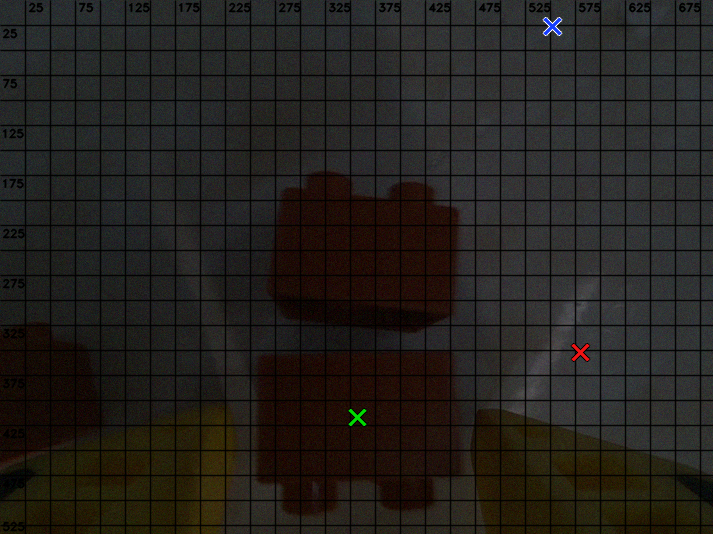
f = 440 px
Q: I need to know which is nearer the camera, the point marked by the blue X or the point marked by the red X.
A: the point marked by the red X
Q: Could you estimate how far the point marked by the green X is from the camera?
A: about 73 millimetres
